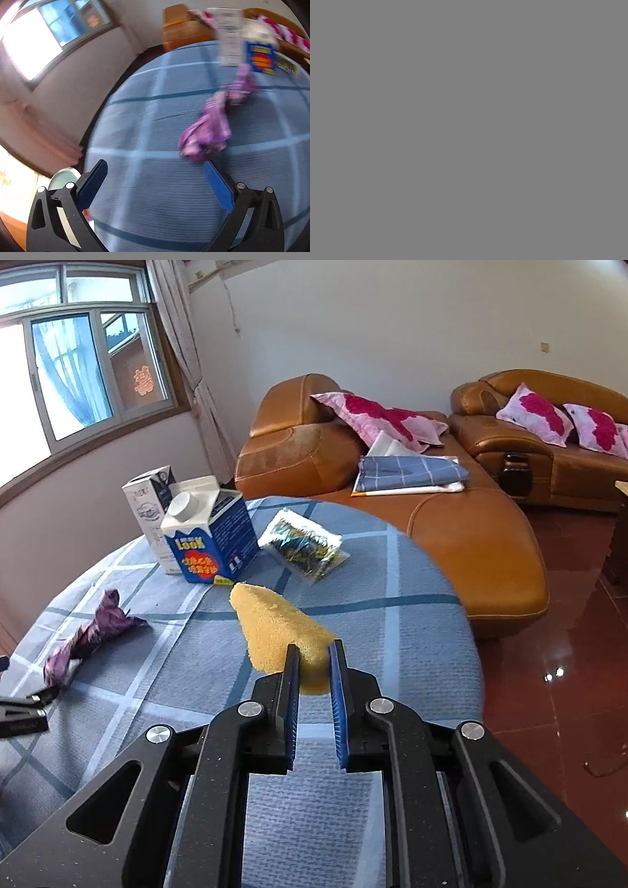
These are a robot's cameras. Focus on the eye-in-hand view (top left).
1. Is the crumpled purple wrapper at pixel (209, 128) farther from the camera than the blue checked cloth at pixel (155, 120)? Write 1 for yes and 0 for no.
0
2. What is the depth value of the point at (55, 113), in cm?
82.9 cm
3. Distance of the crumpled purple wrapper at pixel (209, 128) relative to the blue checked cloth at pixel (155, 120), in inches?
3.3 in
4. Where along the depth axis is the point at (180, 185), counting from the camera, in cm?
10.6 cm
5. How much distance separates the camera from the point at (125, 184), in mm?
122 mm
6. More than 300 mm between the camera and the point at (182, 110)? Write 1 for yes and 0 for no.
0
